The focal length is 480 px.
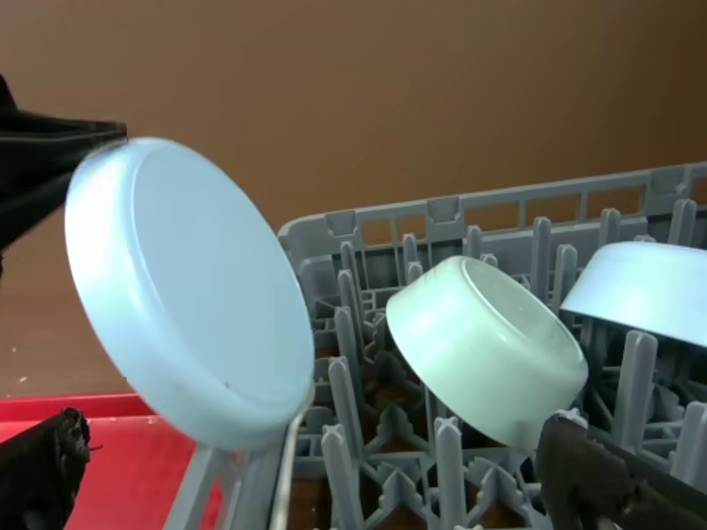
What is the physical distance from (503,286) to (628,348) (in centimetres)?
7.0

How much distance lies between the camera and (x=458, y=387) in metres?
0.244

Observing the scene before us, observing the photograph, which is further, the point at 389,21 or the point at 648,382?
the point at 389,21

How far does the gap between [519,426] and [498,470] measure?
0.034m

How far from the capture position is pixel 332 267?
18.11 inches

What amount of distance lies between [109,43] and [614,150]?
594 millimetres

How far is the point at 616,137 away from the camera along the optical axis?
1.834ft

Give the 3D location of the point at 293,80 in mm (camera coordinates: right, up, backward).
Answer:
(-69, 212, -542)

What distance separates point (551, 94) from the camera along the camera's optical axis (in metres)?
0.541

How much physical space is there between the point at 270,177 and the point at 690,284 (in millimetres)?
453

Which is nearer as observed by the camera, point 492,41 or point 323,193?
point 492,41

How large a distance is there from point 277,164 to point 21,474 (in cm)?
54.3

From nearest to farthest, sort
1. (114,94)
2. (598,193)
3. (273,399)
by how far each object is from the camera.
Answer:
(273,399), (598,193), (114,94)

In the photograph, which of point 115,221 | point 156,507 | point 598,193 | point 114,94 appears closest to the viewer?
point 115,221

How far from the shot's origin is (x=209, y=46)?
1.733 ft

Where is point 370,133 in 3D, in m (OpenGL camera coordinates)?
(0.019, 0.155, -0.567)

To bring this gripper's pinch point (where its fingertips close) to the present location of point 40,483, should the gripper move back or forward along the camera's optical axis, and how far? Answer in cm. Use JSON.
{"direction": "back", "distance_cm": 1.9}

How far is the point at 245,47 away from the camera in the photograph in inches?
20.78

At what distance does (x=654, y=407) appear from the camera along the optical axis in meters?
0.313

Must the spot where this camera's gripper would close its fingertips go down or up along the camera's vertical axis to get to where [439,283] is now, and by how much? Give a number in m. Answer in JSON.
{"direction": "up", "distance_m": 0.024}

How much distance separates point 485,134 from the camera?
0.563 meters

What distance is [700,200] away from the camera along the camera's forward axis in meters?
0.449

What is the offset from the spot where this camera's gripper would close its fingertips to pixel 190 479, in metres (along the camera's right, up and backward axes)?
(-0.060, -0.056, -0.102)

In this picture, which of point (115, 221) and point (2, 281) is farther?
point (2, 281)

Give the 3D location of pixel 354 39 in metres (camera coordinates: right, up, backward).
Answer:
(0.000, 0.247, -0.521)

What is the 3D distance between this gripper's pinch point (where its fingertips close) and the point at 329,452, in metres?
0.138

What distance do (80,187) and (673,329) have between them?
0.289 metres
